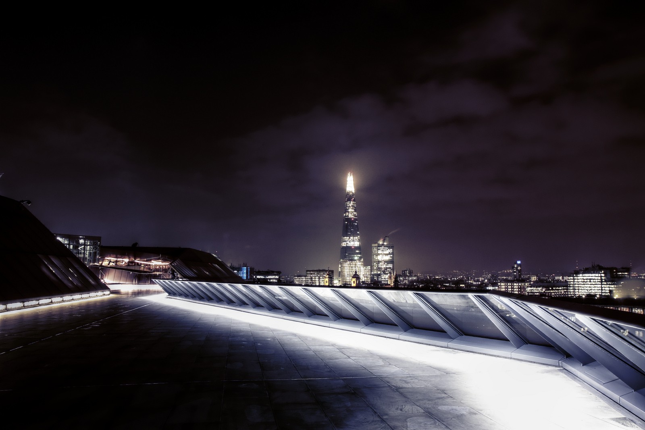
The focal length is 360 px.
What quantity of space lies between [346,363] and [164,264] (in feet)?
245

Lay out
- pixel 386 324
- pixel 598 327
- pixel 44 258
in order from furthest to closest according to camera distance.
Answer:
pixel 44 258 > pixel 386 324 > pixel 598 327

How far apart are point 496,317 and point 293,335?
609 centimetres

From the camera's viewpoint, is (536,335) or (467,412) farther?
(536,335)

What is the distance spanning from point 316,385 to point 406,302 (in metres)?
4.54

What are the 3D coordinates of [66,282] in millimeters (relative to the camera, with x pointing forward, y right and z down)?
(23672, -16976, 4488)

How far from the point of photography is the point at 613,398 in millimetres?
5391

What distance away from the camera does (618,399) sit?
527cm

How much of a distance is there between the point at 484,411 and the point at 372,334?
19.9ft

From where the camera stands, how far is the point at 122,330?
39.2ft

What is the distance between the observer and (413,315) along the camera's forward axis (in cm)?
1028

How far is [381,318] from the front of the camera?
11.5 m

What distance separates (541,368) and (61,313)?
19.1 metres

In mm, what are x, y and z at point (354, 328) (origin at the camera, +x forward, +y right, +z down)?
(11625, 1056, 3686)

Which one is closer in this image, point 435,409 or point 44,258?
point 435,409

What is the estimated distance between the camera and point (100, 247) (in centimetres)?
7706

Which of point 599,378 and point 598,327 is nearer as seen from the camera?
point 598,327

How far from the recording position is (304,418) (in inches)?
187

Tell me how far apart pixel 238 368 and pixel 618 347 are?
6244 millimetres

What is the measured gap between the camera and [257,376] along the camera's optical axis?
665cm

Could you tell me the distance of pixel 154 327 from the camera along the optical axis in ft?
42.2

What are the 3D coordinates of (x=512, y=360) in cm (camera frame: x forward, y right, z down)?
(790, 420, 322)

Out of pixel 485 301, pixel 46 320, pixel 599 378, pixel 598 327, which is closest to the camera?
pixel 598 327
